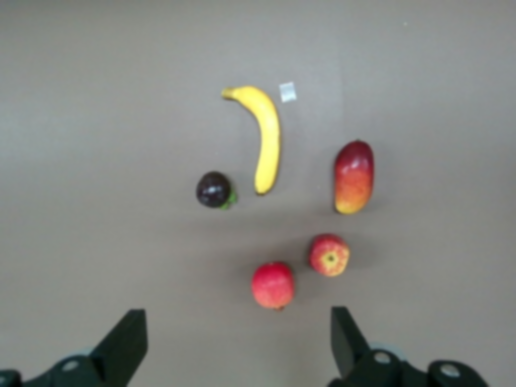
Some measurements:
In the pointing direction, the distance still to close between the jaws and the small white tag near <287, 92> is 38.7 centimeters.
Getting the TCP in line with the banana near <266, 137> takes 1.9 centimeters to the right and 12.9 centimeters up.
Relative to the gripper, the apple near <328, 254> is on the right.
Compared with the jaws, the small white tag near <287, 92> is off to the right.
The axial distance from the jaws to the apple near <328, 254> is 34.2 centimeters.
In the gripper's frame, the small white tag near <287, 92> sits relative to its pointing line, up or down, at 20.6 centimeters up.
